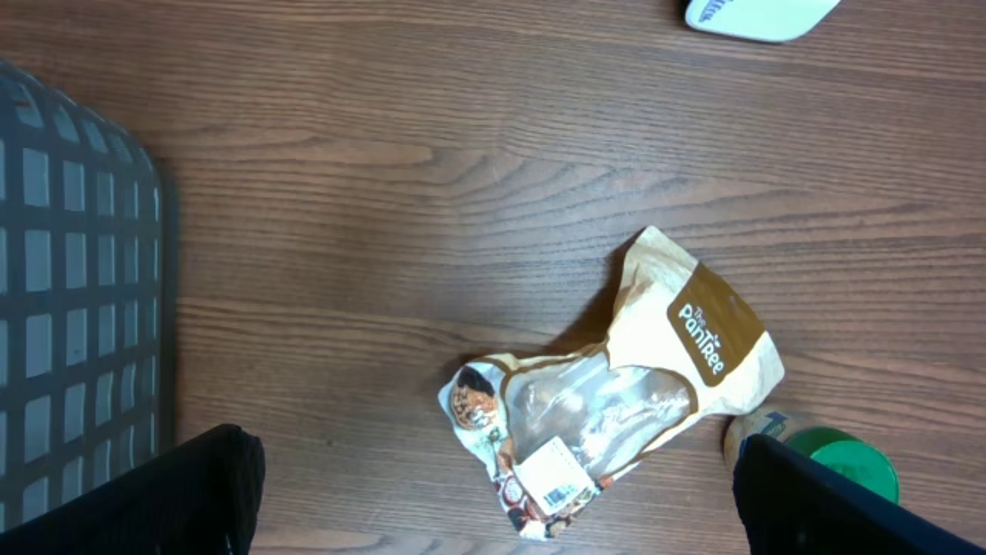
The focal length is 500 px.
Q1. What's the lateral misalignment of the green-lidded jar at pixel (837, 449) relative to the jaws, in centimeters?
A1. 20.4cm right

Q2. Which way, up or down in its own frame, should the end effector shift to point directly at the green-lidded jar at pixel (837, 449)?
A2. down

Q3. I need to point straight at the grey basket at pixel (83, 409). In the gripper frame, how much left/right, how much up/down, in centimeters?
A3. 19.8cm left, then 8.9cm down

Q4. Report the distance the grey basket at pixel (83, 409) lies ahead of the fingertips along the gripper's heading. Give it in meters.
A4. 0.115m

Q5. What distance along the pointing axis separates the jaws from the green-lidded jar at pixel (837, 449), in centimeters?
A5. 15.0cm

